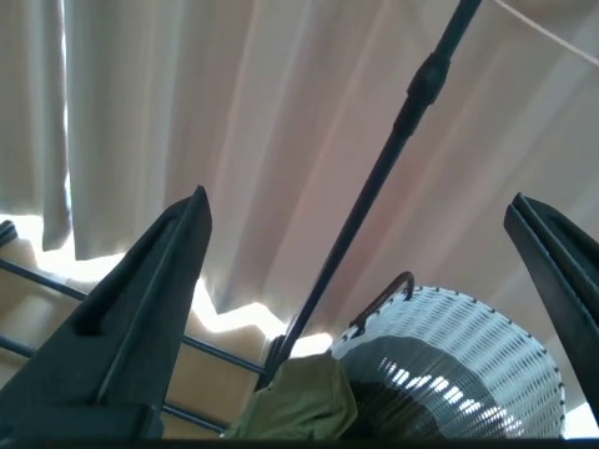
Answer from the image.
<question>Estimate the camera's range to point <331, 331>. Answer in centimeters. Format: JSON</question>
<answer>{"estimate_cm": 105.5}</answer>
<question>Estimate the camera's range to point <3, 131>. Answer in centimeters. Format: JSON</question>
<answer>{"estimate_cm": 93.6}</answer>
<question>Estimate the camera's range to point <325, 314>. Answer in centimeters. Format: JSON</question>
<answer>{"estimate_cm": 102.7}</answer>
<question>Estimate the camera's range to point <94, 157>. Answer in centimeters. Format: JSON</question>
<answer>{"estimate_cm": 88.6}</answer>
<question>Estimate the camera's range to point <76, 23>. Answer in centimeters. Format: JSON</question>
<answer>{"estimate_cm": 70.3}</answer>
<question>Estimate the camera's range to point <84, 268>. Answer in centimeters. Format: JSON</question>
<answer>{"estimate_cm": 106.0}</answer>
